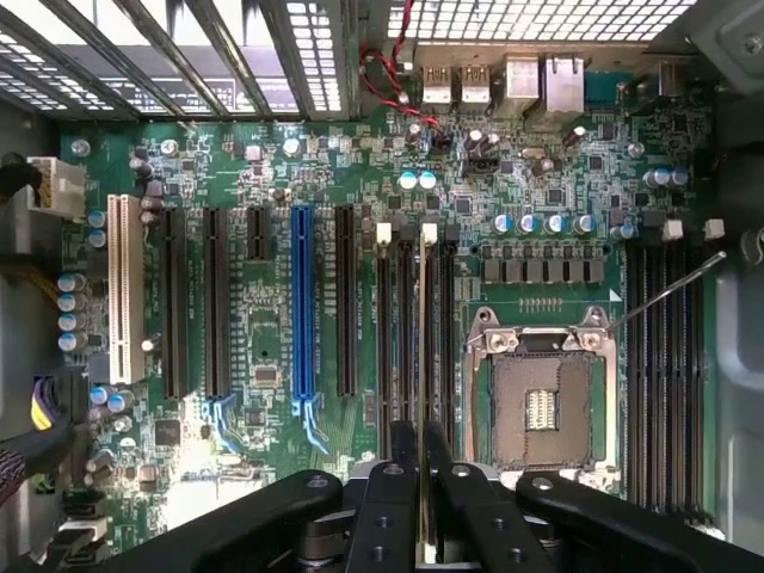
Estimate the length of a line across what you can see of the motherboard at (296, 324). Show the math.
Physical size ≈ 31.2 cm
Opposite edges: (65, 340), (708, 298)
Size in pixels = √((708 − 65)² + (340 − 298)²) = 644 px
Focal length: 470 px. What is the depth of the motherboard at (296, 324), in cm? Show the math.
Distance from the camera = focal length × physical size ÷ size in pixels = 470 × 31.2 ÷ 644 = 22.8 cm
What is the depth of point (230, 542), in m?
0.079
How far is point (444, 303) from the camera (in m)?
0.228
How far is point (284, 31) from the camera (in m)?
0.147
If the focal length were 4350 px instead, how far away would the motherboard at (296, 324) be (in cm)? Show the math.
Distance from the camera = focal length × physical size ÷ size in pixels = 4350 × 31.2 ÷ 644 = 210.7 cm
